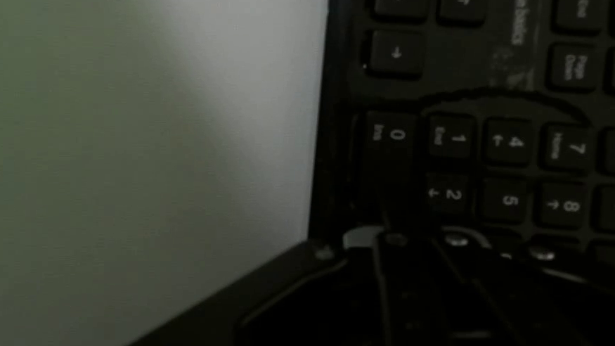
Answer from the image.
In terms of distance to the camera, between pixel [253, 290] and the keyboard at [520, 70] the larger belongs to the keyboard at [520, 70].
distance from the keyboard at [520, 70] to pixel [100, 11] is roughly 147 mm
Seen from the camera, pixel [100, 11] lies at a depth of 183 mm.
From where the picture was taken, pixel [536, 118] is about 173 mm away.
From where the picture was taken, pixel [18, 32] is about 182 mm away.
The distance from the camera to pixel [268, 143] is 187 mm.
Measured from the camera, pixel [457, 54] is 173 mm away.
